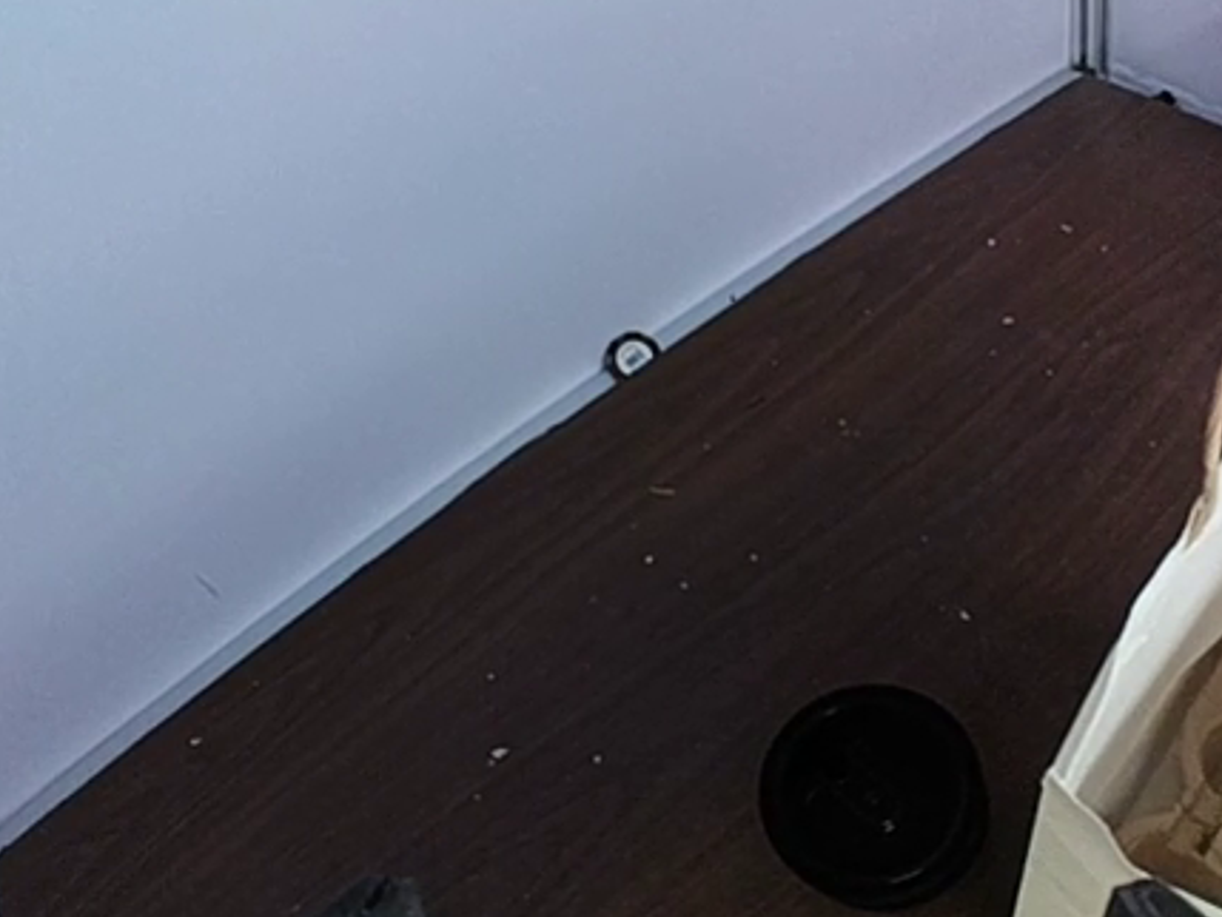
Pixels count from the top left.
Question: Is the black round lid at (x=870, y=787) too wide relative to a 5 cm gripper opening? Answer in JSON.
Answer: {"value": true}

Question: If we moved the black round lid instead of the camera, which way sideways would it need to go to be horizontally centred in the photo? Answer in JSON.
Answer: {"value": "left"}

